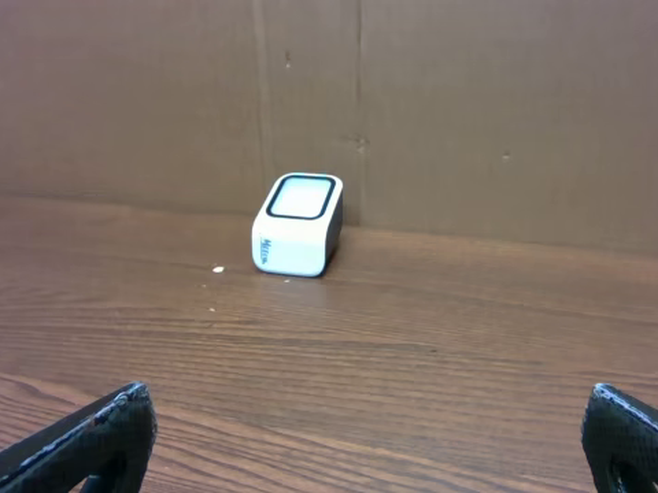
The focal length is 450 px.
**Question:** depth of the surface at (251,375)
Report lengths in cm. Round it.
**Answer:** 38

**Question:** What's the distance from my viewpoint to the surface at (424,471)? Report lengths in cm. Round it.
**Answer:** 29

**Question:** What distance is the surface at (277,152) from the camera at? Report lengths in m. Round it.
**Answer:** 0.66

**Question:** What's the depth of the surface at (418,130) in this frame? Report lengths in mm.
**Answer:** 578

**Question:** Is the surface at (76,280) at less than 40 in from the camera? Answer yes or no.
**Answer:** Yes.

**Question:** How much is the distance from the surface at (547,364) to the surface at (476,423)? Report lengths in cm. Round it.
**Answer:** 10

